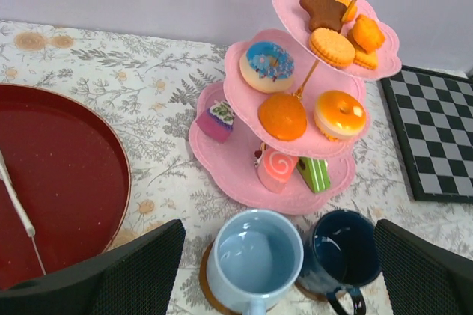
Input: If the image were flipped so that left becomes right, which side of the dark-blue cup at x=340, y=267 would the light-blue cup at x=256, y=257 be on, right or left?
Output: right
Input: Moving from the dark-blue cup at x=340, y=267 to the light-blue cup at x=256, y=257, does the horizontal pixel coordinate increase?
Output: no
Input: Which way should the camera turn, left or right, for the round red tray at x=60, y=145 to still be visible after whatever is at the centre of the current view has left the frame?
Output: left
